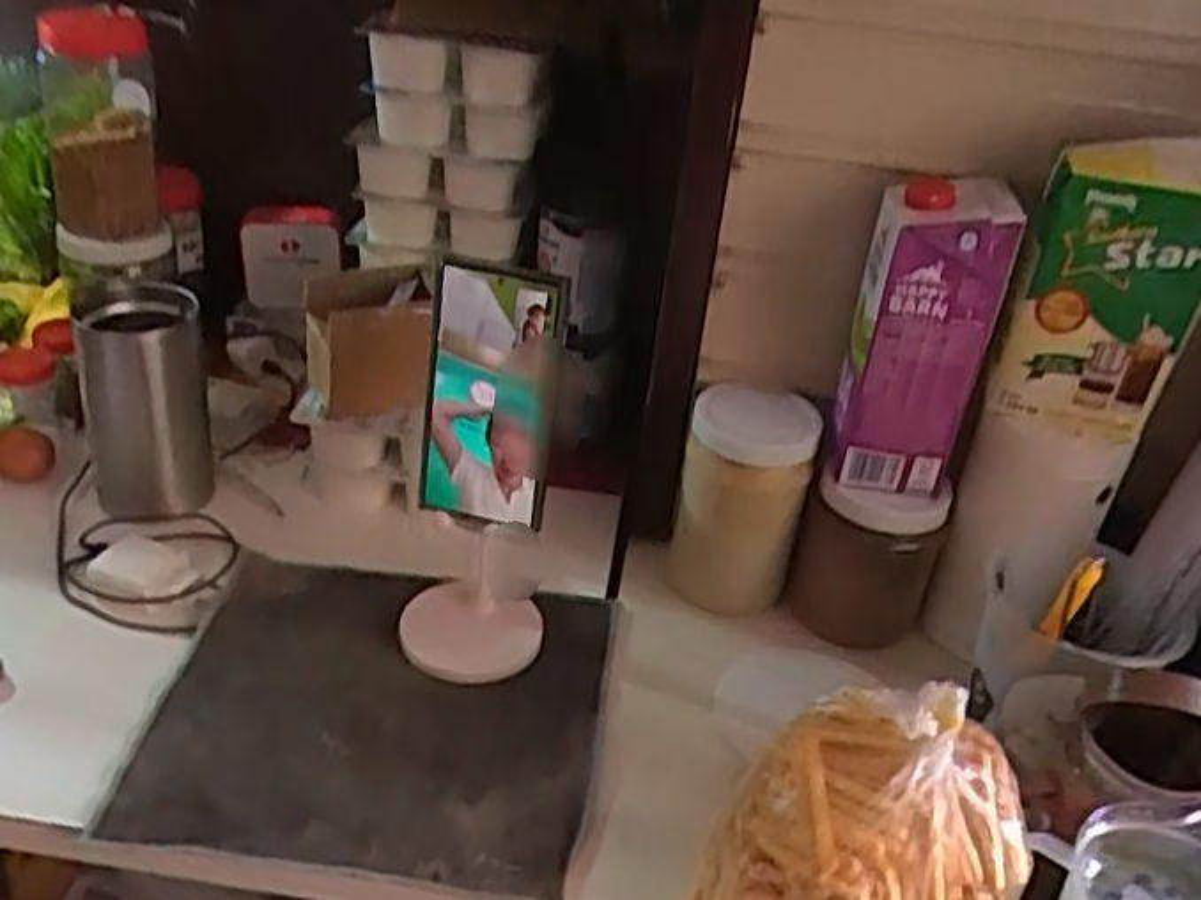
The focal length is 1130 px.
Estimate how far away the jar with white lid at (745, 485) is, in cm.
81.3
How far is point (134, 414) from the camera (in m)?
0.797
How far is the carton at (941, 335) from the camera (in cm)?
73.5
